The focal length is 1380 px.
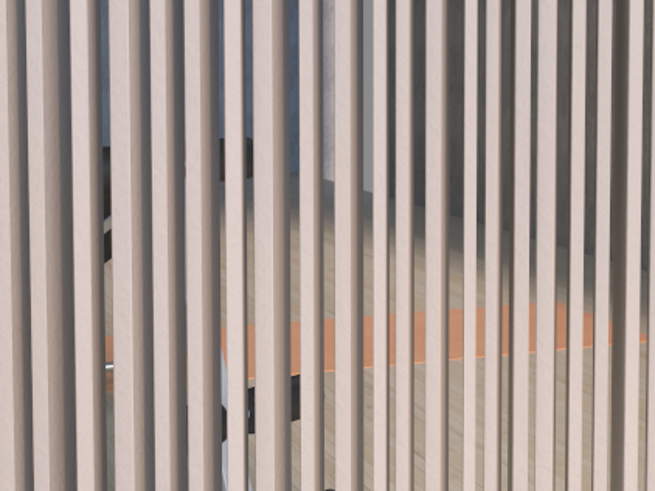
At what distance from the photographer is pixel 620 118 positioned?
126 cm

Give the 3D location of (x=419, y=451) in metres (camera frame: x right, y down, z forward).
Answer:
(0.21, 0.47, 3.20)

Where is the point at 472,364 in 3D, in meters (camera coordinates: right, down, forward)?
(0.13, 0.10, 1.20)

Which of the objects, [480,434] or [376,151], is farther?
[480,434]

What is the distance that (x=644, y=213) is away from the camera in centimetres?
565

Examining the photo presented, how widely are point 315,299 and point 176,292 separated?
0.12 metres

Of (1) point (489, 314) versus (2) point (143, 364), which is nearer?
(2) point (143, 364)

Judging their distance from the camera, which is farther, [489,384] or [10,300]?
[489,384]

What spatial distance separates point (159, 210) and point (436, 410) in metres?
0.30

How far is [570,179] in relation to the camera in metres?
1.22

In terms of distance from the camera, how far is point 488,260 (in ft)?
3.93

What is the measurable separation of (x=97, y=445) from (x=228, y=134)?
10.5 inches

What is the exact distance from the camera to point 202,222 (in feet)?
3.66

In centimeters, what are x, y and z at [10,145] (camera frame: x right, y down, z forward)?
(-24, -8, 106)

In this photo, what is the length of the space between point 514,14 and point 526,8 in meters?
0.02

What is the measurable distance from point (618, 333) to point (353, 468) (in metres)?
0.29

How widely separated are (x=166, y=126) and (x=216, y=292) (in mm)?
155

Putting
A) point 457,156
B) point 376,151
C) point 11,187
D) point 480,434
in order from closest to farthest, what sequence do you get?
point 11,187 → point 376,151 → point 480,434 → point 457,156

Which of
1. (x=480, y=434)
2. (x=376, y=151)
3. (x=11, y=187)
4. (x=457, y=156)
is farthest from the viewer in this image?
(x=457, y=156)

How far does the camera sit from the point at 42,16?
1.05m

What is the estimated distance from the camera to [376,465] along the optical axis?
119 cm

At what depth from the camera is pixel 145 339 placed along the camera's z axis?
1.14 m

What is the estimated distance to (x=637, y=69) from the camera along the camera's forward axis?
3.99ft
